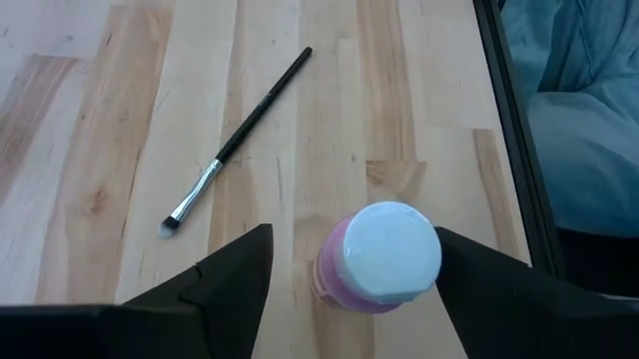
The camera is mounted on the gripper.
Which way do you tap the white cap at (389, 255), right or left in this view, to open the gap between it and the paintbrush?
right
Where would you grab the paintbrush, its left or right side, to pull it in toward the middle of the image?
right
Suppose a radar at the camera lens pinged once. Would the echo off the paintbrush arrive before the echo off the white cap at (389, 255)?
no
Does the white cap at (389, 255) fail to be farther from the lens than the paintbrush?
yes
